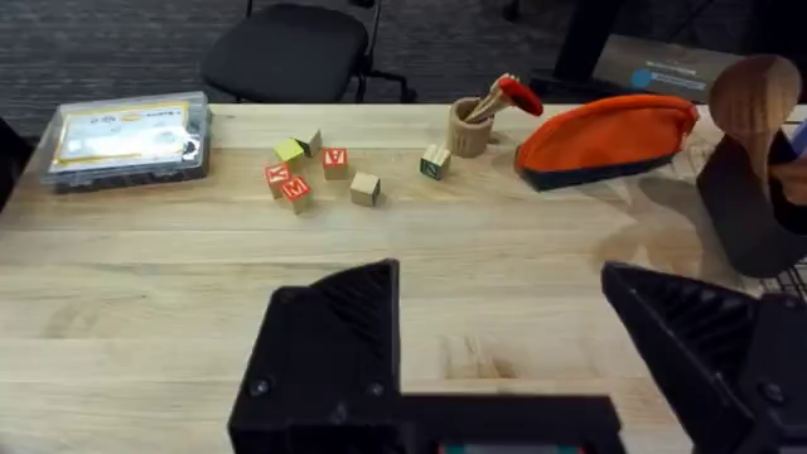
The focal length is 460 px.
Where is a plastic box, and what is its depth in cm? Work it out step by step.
Position in the image: (127, 131)
Opposite edges: (46, 150), (209, 134)
Size in the image = √((209 − 46)² + (150 − 134)²) = 164 px
Physical size ≈ 22.3 cm
Distance = focal length × physical size / size in the image = 460 × 22.3 / 164 = 62.5 cm
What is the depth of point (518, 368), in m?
0.485
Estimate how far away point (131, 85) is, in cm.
205.6
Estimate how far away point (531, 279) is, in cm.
54.1
